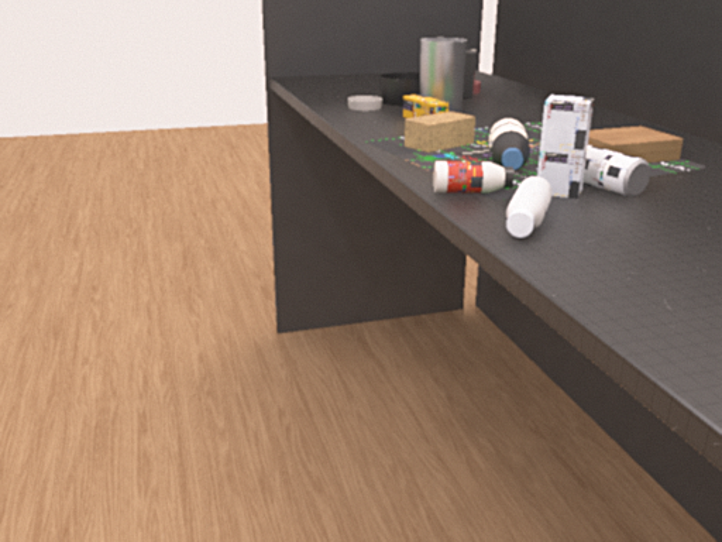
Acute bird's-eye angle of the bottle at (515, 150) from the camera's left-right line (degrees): 82 deg
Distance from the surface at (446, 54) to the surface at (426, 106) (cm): 14.5cm
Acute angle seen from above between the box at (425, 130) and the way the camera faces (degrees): 51 deg
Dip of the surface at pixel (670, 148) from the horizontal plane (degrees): 90 deg
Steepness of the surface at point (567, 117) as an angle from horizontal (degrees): 90 deg
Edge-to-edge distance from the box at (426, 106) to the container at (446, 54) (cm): 2.9cm
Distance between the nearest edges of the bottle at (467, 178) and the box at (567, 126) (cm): 3.3cm
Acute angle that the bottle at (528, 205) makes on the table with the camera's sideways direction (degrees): 70 deg
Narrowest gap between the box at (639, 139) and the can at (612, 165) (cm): 7.5cm
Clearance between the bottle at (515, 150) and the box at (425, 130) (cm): 5.8cm
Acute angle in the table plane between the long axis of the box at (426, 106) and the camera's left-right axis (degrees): 62 deg
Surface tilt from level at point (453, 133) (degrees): 90 deg
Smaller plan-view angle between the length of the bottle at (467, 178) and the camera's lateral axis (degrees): 0 deg
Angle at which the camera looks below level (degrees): 23 deg
